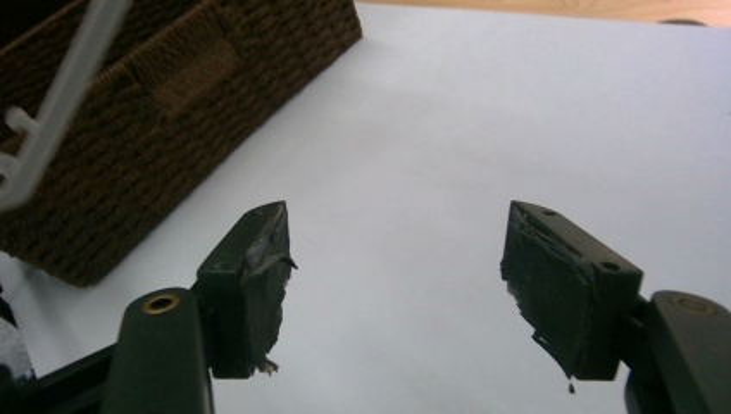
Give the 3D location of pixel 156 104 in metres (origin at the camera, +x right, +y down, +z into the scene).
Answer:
(-0.165, -0.081, 0.295)

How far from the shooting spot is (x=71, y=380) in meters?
0.062

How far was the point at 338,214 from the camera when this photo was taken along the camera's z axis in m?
0.282

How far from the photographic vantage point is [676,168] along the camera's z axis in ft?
0.739

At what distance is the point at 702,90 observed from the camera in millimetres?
251

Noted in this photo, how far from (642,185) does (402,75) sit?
22.0 cm

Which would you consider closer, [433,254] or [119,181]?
[433,254]

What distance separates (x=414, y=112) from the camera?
32.3 cm

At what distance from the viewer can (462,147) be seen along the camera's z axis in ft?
0.935

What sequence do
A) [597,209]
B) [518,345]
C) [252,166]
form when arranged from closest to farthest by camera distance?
[518,345]
[597,209]
[252,166]

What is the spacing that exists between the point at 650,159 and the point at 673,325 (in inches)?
8.73

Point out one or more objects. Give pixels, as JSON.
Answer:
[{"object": "white hanger", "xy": [69, 95]}]

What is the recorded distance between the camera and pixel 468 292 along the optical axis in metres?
0.219

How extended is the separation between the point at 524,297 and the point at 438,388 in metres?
0.126

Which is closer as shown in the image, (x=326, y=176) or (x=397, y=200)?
(x=397, y=200)

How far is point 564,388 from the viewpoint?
17.8 centimetres

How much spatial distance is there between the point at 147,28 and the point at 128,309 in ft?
1.825

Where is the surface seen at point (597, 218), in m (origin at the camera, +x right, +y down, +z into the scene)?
(0.138, 0.007, 0.222)
